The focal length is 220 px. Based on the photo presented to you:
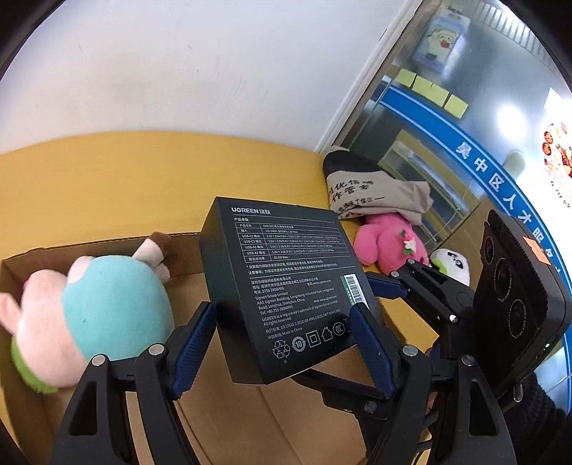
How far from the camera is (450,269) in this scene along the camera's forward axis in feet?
1.606

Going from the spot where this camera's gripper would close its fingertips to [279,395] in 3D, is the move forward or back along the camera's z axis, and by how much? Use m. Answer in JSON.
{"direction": "forward", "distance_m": 0.078}

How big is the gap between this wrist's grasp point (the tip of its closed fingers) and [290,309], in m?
0.027

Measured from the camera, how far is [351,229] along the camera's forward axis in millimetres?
533

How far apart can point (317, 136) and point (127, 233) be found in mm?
798

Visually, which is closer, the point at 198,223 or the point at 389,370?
the point at 389,370

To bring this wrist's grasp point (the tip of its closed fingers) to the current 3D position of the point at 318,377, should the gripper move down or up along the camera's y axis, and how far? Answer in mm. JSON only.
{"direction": "down", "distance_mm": 35}

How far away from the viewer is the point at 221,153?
0.533 meters

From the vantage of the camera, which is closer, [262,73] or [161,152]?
[161,152]

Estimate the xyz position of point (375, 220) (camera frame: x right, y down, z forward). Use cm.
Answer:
(23.4, -6.7, 52.0)

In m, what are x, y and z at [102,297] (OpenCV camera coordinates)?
(-0.126, 0.036, 0.112)

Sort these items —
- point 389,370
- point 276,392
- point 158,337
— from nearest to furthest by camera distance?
point 389,370, point 158,337, point 276,392

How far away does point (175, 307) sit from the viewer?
22.8 centimetres

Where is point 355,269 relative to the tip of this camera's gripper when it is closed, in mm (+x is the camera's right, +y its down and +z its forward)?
(50, -19, 15)

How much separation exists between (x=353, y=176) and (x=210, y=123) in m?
0.461

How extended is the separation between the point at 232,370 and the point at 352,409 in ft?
0.221

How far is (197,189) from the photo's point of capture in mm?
396

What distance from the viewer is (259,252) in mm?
112

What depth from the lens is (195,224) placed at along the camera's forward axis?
335 millimetres

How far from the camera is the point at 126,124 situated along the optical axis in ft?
1.370

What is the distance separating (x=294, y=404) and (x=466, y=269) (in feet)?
1.987

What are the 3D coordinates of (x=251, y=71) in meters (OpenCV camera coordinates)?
(-0.090, -0.509, 0.482)

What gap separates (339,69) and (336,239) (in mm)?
780

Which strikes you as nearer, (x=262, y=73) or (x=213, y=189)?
(x=213, y=189)

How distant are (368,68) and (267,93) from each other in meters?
0.441

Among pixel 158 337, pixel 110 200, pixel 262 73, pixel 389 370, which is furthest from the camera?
pixel 262 73

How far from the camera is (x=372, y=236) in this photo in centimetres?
47.3
